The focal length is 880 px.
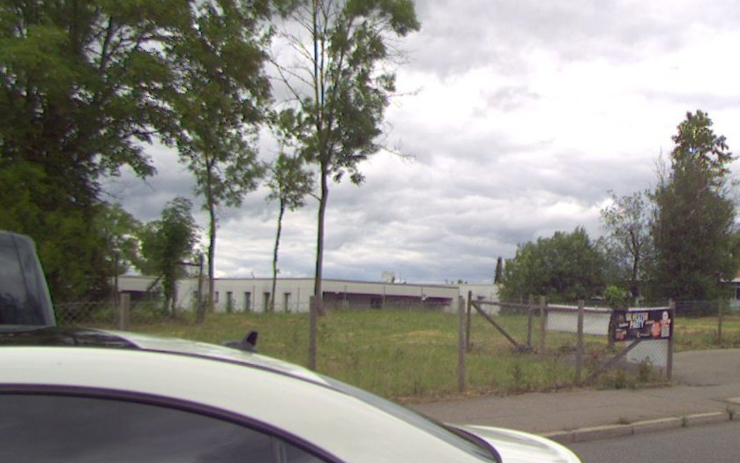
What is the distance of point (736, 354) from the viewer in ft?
66.8

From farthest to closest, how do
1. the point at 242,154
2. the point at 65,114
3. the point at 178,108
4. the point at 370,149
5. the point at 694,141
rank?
the point at 694,141 → the point at 242,154 → the point at 370,149 → the point at 65,114 → the point at 178,108

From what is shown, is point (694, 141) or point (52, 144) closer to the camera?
point (52, 144)

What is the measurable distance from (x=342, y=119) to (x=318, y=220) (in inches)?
148

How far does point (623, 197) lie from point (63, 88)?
4225 cm

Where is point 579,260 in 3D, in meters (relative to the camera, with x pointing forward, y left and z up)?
(56.28, -13.77, -1.83)

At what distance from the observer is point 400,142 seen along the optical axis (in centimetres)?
3482

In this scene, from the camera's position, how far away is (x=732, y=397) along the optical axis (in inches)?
480

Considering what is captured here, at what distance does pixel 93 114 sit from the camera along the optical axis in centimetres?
2622

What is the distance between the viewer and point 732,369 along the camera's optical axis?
16.3 m

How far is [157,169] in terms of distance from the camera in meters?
25.4

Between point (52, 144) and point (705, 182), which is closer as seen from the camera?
point (52, 144)

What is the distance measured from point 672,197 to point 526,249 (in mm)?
10863

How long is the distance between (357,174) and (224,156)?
7899 mm

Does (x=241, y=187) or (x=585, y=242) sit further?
(x=585, y=242)

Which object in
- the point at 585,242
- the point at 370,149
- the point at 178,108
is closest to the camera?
the point at 178,108

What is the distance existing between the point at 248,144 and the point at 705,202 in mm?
31820

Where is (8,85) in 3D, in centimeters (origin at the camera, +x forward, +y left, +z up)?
(2359, 881, 343)

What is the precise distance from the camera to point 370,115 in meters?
32.6

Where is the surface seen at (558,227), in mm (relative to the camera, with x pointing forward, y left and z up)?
(55794, -12250, 270)

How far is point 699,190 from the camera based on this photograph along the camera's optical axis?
5747 centimetres

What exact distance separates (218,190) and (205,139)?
24.8ft

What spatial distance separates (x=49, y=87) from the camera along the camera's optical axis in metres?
24.1
